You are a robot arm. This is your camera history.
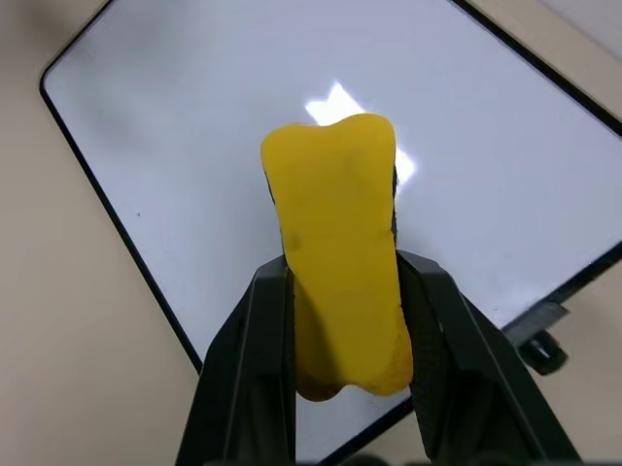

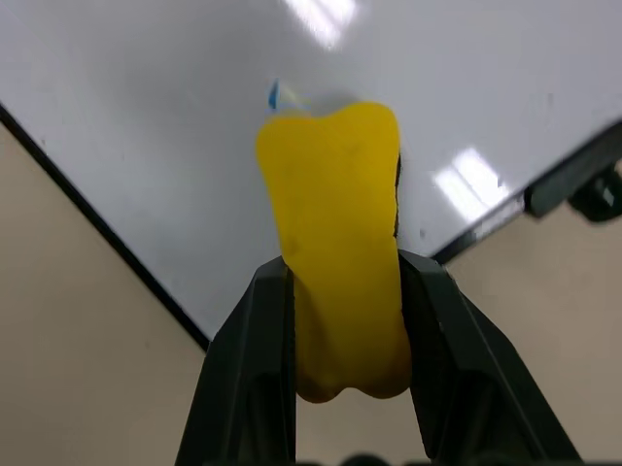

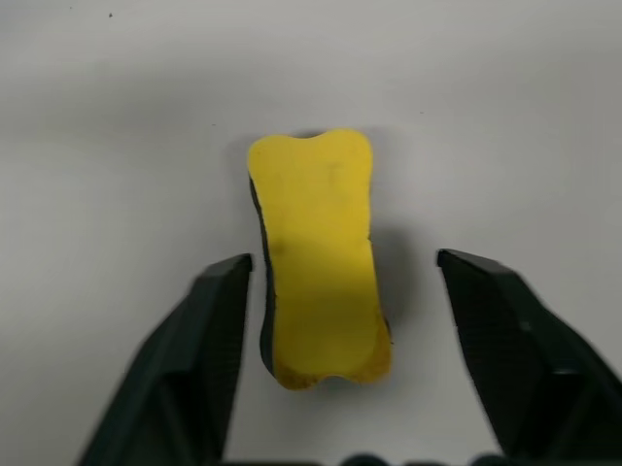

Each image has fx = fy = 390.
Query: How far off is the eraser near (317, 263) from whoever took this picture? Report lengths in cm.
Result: 10.3cm
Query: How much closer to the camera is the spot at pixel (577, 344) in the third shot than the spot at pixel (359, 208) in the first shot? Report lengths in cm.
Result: 2.1cm
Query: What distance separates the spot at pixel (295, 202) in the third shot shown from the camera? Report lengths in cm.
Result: 10.7cm
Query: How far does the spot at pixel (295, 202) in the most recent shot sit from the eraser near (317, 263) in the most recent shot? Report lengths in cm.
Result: 1.8cm
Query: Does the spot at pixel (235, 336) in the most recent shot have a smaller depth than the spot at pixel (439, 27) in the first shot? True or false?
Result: true
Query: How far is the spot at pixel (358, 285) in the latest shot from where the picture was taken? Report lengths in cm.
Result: 10.2cm
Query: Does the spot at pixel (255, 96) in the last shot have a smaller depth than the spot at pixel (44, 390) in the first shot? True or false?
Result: true
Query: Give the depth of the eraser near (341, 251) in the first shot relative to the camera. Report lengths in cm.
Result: 8.7cm
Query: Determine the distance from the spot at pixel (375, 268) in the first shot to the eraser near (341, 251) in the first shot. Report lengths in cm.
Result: 0.8cm
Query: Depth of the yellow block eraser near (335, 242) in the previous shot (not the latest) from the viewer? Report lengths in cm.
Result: 8.3cm
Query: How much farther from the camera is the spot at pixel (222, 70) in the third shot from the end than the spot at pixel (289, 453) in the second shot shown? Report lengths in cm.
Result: 12.2cm
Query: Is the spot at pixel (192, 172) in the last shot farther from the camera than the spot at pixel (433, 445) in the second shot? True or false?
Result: true
